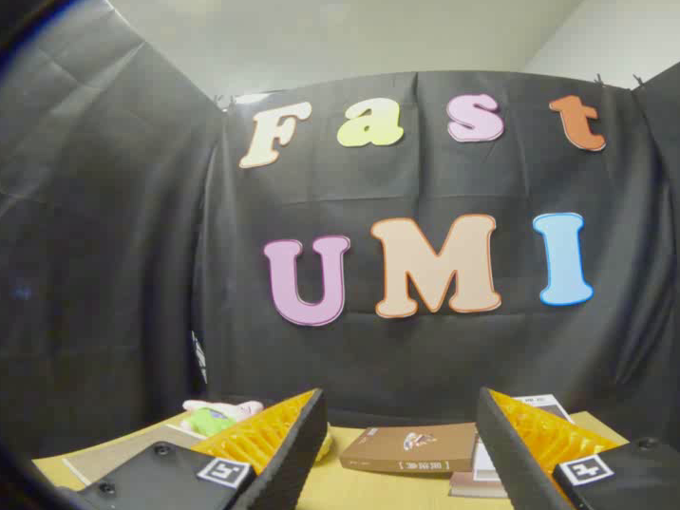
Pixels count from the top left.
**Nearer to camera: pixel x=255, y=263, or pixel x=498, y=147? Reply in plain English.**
Pixel x=498, y=147, by the look of it.

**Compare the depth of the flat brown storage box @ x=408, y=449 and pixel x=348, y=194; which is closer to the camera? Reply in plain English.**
The flat brown storage box @ x=408, y=449 is closest.

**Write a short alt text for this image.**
Gripper's view of a tabletop with a black fabric backdrop behind it.

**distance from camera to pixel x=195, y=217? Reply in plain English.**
115.4 centimetres from the camera.

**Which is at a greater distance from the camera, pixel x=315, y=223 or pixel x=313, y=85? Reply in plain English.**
It's pixel x=313, y=85.

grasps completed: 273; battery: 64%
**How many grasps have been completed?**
273 grasps

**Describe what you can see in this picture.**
A two-fingered gripper with orange pads faces a yellowish table holding a few items, in front of a black cloth hung with colourful letters.

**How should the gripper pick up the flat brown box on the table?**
Close the fingers gently on two opposite sides of it and lift it level so it doesn't tip.

